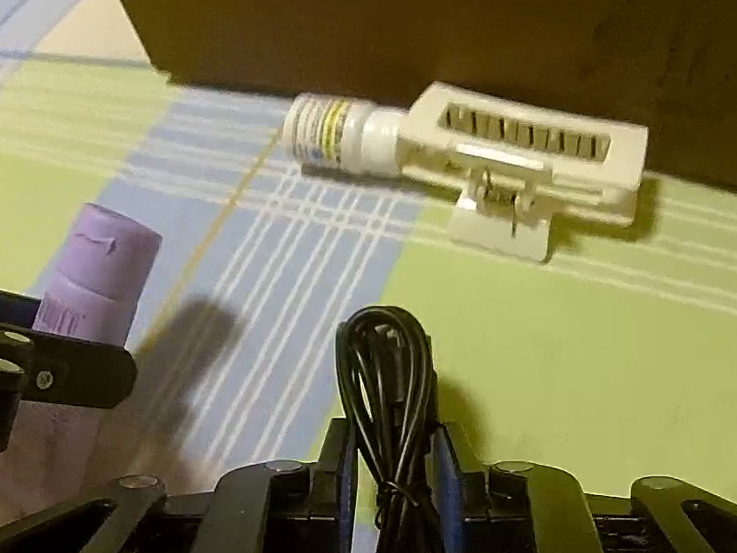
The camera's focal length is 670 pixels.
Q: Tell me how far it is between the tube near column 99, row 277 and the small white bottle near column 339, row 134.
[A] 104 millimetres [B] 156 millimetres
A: [A]
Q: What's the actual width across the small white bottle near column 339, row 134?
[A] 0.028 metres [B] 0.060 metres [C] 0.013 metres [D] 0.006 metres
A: [A]
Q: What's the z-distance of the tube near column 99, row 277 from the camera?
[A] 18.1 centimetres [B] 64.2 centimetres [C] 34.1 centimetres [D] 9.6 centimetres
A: [A]
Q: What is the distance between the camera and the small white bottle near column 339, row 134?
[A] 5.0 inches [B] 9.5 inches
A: [B]
